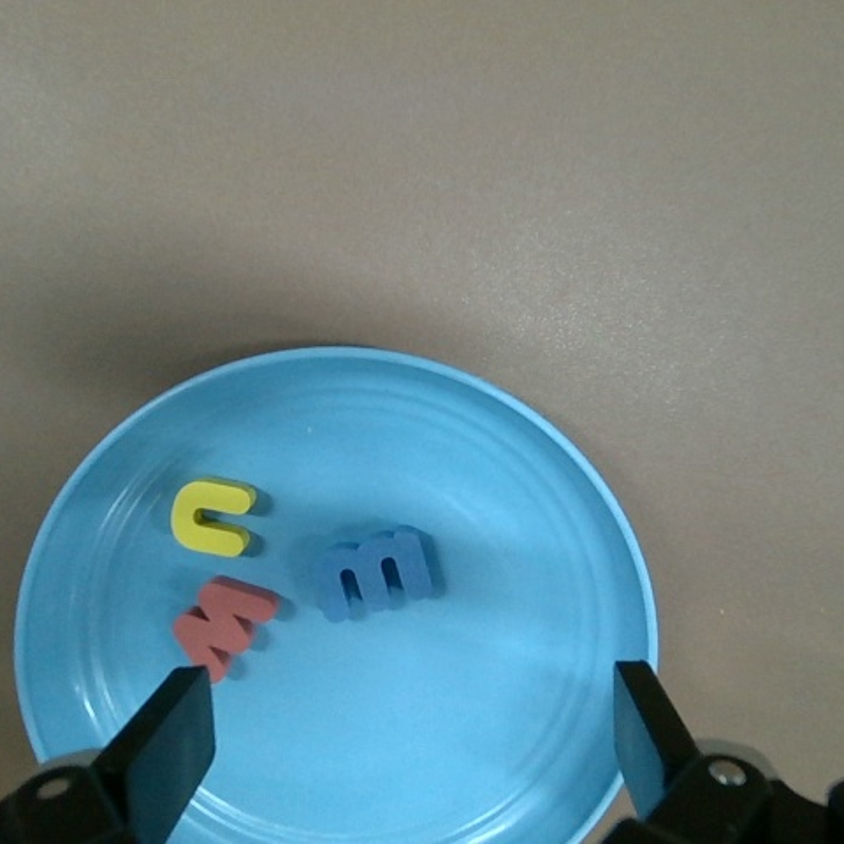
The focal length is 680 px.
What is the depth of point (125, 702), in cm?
22.2
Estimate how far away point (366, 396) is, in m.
0.210
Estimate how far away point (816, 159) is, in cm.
21.5
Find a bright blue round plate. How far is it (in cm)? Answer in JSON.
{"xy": [445, 716], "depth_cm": 23.2}
